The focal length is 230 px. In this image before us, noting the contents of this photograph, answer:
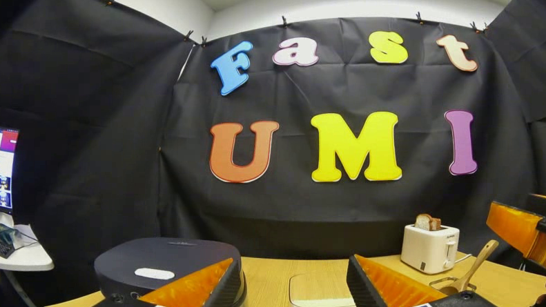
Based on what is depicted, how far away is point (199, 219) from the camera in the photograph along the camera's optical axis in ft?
2.74

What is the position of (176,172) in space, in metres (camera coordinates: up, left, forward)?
(-0.086, 0.431, 0.905)

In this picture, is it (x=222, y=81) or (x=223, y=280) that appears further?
(x=222, y=81)

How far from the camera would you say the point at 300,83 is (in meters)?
0.85

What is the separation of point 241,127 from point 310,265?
661 mm

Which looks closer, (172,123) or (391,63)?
(391,63)

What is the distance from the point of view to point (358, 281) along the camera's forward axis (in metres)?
0.10

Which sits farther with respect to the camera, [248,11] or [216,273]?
[248,11]

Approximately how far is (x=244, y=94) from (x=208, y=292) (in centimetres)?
93.5

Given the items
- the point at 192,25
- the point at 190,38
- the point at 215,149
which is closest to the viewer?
the point at 215,149

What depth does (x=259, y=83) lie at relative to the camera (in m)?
0.93

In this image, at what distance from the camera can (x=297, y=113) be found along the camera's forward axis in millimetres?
831

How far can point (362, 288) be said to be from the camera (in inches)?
3.77

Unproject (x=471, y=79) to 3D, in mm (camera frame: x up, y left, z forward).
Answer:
(374, -791, 569)

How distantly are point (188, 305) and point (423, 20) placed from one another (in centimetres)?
130.0

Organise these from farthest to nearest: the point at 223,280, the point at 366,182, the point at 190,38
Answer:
the point at 190,38 → the point at 366,182 → the point at 223,280

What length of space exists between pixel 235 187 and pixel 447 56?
1.10 meters

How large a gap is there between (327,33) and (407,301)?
3.601ft

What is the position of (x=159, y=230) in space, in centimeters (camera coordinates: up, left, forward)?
(-38.8, 53.8, 85.9)

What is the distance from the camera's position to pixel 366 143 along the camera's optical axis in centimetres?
71.3

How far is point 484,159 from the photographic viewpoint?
0.53 meters

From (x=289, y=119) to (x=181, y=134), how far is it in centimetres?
51.1

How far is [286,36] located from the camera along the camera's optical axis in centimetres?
95.2
